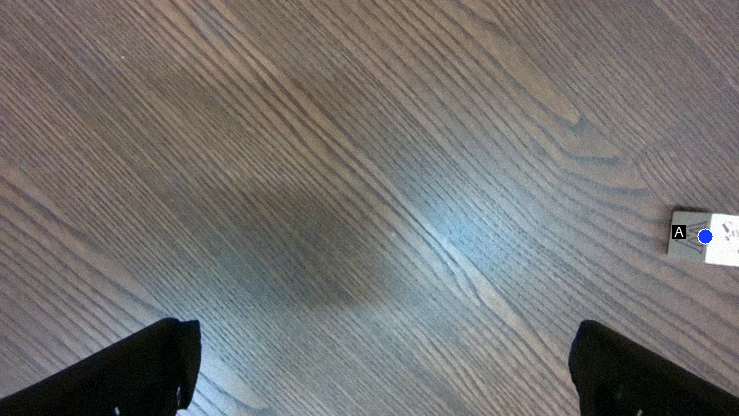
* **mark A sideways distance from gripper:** 0.206 meters to the right
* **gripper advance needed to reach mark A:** 0.128 meters
